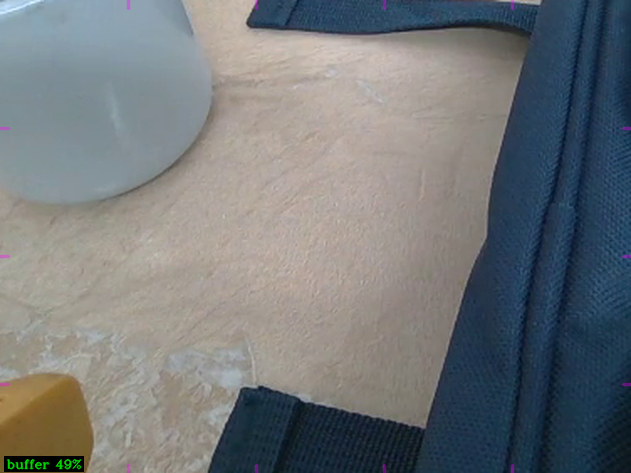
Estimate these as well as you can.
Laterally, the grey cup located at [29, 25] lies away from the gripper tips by 0.087 m to the left.
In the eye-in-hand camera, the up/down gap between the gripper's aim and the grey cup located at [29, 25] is 0.034 m up.
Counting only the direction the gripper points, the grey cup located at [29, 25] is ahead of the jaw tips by 0.076 m.
